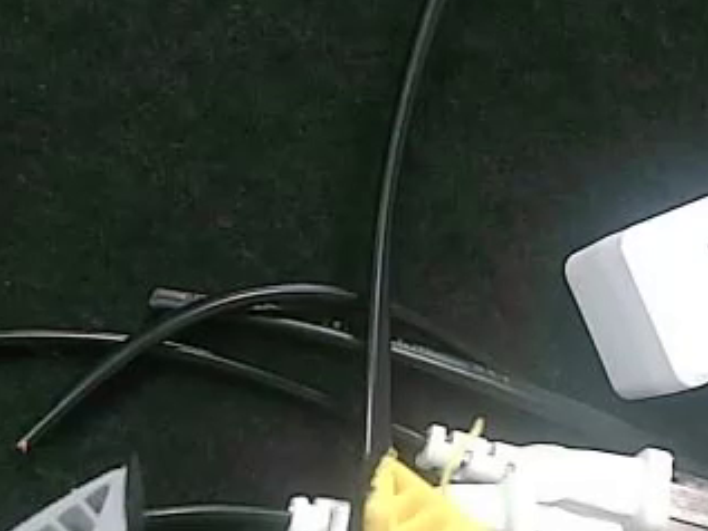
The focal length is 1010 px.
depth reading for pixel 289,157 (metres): 0.18
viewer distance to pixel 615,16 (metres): 0.22
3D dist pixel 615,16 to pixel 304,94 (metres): 0.07
